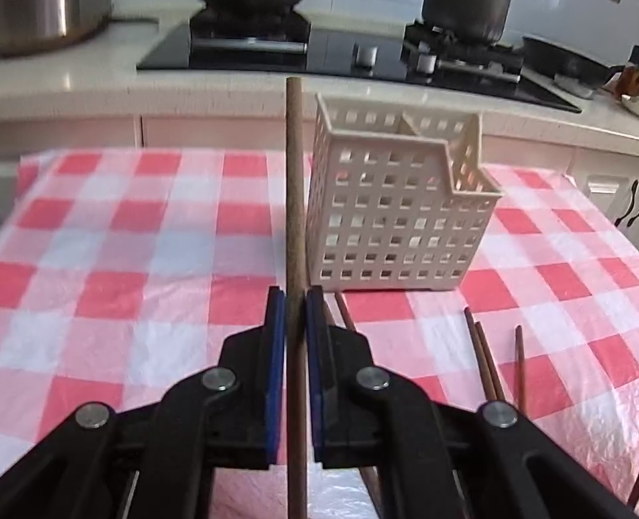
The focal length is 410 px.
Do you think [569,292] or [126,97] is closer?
[569,292]

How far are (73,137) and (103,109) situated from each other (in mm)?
75

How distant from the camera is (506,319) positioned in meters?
0.35

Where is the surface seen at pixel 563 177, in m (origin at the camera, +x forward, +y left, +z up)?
(0.620, -0.432, 0.129)

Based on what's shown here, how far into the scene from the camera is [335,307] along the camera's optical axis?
33.9 centimetres

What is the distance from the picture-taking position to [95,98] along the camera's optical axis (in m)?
0.43

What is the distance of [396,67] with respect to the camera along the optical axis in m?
0.63

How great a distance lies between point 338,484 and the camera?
0.22 m

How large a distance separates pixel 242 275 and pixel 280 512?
20.6 cm

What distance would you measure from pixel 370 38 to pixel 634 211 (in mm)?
780

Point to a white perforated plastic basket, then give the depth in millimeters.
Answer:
(396, 215), 302 millimeters

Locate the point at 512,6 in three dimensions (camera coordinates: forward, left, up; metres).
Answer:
(0.965, -0.603, 0.736)

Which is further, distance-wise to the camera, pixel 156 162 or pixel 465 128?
pixel 156 162

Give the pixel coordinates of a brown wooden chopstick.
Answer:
[295, 195]

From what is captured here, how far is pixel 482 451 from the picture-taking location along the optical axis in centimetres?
6.3

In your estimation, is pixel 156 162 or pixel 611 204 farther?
pixel 611 204

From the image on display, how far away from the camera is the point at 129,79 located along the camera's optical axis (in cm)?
46.1

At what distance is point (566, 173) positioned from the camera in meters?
0.67
